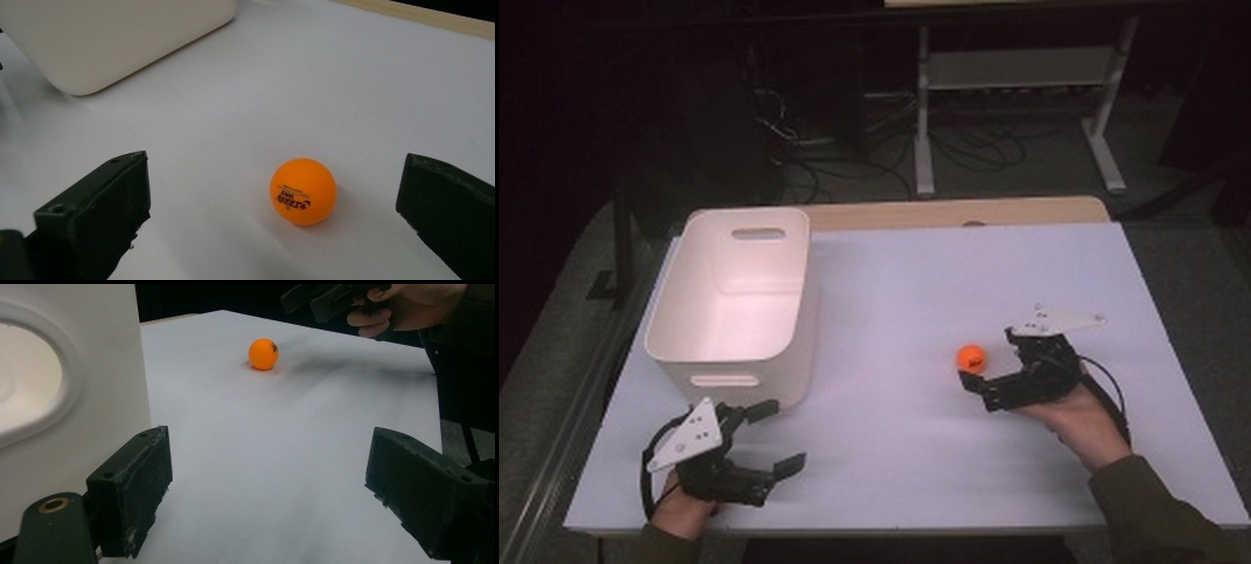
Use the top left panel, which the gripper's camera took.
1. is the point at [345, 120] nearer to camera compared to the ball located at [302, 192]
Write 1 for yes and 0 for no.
0
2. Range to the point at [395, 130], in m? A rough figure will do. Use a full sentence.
Along the camera's viewing axis, the point at [395, 130] is 0.20m out.
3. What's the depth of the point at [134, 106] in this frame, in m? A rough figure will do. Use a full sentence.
Measured from the camera, the point at [134, 106] is 0.26m away.
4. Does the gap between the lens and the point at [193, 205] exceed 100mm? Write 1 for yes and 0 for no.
1
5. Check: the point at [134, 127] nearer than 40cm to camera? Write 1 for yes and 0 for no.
1
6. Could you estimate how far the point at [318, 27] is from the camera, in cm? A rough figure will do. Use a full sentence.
Looking through the camera, the point at [318, 27] is about 32cm away.
